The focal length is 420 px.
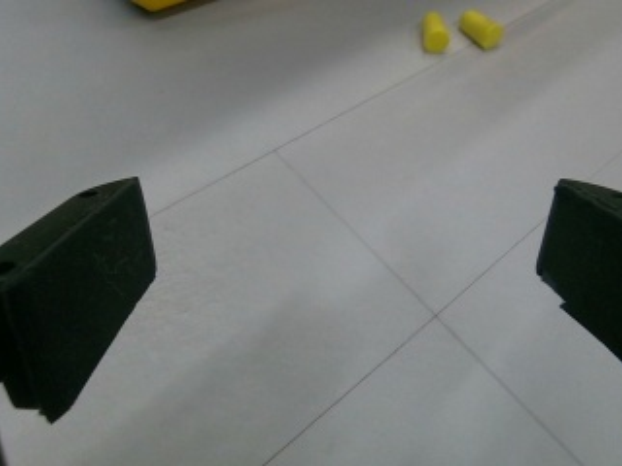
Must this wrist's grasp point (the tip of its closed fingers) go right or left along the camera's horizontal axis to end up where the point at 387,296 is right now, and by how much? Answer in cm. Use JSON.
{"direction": "right", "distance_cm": 2.0}

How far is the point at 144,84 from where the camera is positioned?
0.643 feet

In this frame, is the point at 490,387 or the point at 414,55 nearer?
the point at 490,387

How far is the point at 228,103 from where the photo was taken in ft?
0.626

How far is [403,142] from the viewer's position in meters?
0.183

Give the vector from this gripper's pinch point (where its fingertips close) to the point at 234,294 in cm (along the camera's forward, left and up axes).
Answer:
(3.4, 3.2, -2.5)

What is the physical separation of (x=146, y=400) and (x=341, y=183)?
10.2 cm

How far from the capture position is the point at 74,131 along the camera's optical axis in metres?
0.178

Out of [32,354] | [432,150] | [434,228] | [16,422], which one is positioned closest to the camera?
[32,354]

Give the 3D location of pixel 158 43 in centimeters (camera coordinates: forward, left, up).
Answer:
(21.3, 7.7, 9.6)

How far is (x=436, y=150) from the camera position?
18.2 cm

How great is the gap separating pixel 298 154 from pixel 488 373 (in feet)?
0.356

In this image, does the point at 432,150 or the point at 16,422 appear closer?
the point at 16,422

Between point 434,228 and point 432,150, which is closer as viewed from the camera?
point 434,228

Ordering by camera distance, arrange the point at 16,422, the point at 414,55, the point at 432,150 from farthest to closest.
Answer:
the point at 414,55, the point at 432,150, the point at 16,422

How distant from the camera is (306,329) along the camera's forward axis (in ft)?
0.447

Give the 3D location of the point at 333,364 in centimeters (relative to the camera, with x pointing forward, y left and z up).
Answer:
(13.1, -0.7, -4.1)

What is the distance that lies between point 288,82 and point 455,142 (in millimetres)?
83

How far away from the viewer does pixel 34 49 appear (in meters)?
0.207

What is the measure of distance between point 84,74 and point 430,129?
0.534ft

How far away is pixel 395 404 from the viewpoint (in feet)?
0.411

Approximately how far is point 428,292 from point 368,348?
1.19 inches

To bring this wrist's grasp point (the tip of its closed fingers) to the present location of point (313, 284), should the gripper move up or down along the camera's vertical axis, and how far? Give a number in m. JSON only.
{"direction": "down", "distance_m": 0.022}

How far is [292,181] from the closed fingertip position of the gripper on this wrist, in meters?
0.065

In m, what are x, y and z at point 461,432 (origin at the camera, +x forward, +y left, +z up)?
(0.122, -0.044, -0.058)

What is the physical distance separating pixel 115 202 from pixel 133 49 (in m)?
0.164

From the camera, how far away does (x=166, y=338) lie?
13.2cm
